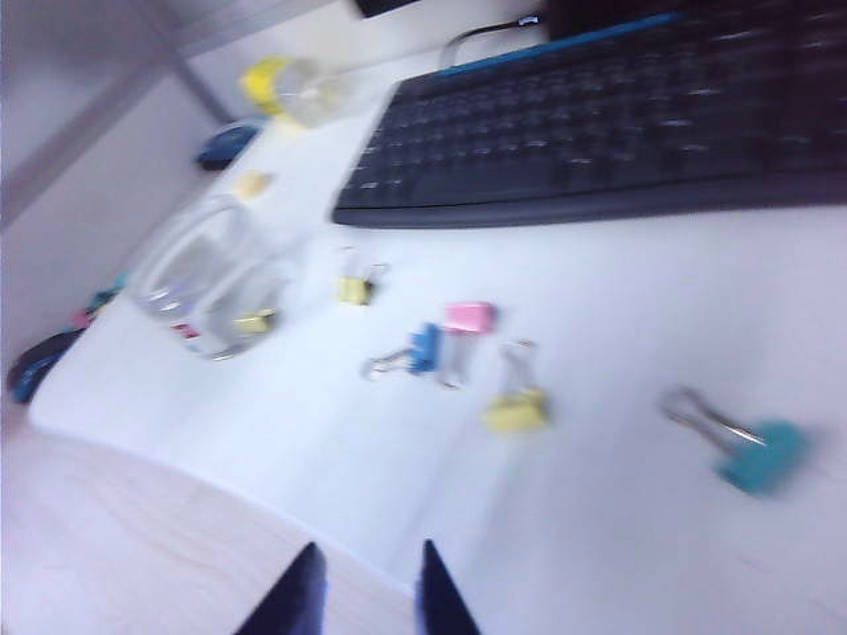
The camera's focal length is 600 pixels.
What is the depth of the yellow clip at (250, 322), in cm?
39.5
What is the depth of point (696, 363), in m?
0.239
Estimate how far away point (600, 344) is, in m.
0.268
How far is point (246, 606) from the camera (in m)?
0.348
